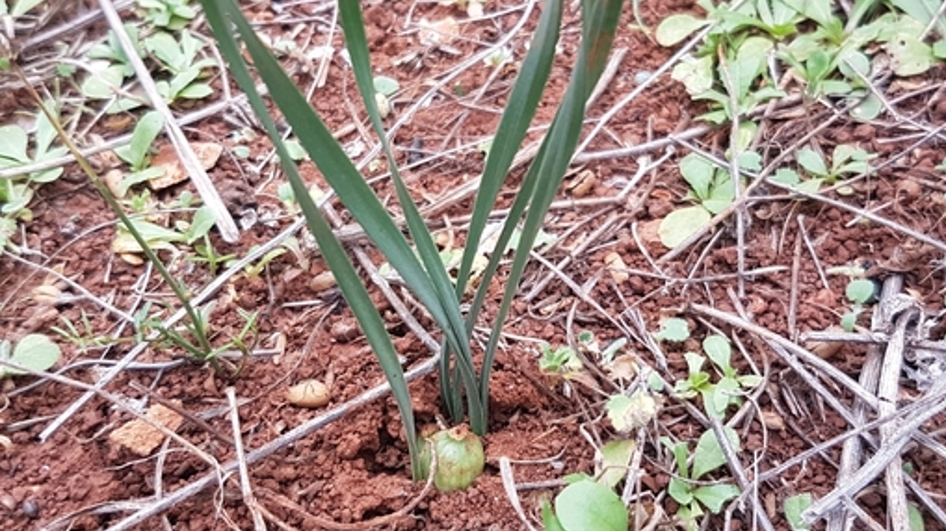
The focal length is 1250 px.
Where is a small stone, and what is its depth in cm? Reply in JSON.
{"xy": [145, 429], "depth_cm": 37.8}
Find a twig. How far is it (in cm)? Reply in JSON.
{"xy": [209, 481], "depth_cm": 36.2}
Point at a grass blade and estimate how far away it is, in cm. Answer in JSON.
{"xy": [359, 54], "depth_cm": 31.7}
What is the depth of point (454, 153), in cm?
46.4
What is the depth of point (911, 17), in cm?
48.3
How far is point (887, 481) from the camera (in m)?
0.359
